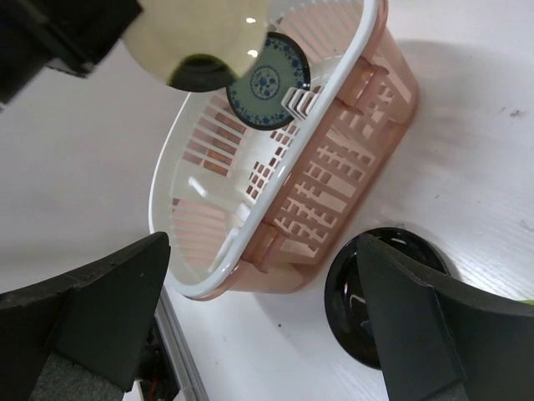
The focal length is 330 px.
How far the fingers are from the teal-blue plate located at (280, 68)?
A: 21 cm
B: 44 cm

B

